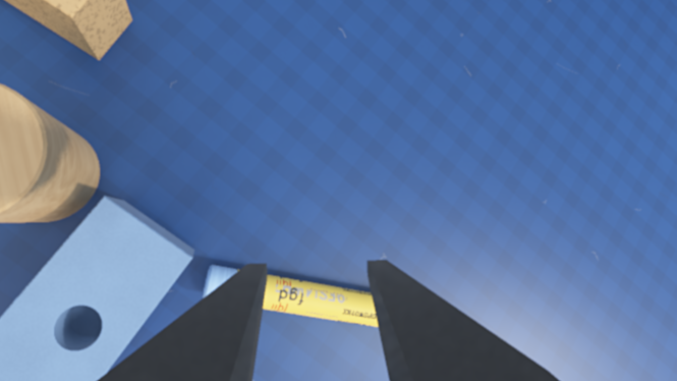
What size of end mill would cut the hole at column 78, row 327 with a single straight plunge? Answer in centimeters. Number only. 1.7
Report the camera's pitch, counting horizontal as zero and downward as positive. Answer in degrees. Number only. 71
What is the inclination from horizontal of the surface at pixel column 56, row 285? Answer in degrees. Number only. 0
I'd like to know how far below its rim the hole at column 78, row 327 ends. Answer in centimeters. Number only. 2.0
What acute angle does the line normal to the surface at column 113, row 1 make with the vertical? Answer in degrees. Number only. 90
